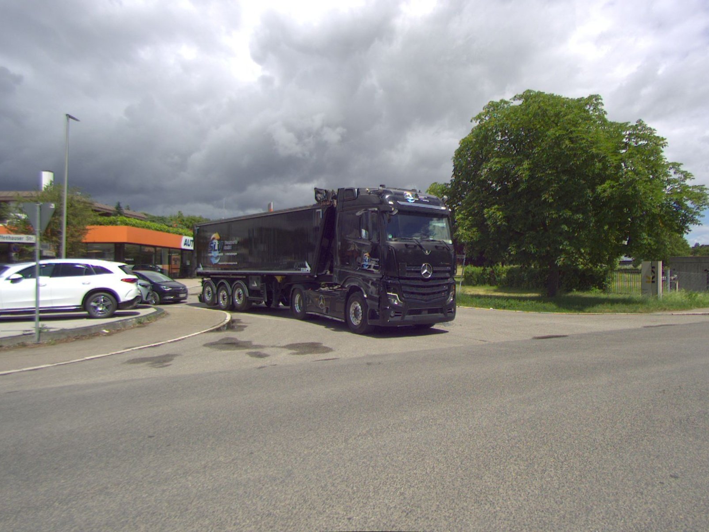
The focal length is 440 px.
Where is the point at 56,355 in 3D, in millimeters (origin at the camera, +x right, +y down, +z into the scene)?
(-5330, 1540, 8132)

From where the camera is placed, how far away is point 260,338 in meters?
10.0

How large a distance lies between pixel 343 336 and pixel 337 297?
228cm

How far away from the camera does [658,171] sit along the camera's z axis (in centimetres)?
1859

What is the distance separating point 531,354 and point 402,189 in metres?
5.15

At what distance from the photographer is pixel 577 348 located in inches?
332

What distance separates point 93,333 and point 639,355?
1153 cm

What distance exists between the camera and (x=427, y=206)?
11186mm

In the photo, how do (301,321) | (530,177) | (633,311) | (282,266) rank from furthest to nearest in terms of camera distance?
(530,177), (633,311), (282,266), (301,321)

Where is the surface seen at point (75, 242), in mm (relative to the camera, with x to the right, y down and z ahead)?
(-19017, -1556, 30887)

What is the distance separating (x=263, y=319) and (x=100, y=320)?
4.26 meters

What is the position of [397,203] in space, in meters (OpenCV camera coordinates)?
(1.07, -1.47, 10.71)

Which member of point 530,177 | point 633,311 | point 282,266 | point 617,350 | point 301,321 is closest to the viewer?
point 617,350

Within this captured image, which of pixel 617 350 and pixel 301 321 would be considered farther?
pixel 301 321

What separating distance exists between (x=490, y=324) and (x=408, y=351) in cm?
505

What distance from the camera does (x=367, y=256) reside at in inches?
426

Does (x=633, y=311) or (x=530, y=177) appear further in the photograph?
(x=530, y=177)

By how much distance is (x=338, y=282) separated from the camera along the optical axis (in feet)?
47.9

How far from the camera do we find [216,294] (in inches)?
717

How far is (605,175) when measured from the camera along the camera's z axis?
18211 mm

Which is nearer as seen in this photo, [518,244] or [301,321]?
[301,321]

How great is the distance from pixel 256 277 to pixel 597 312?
12779 mm

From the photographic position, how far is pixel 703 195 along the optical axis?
17.6 metres
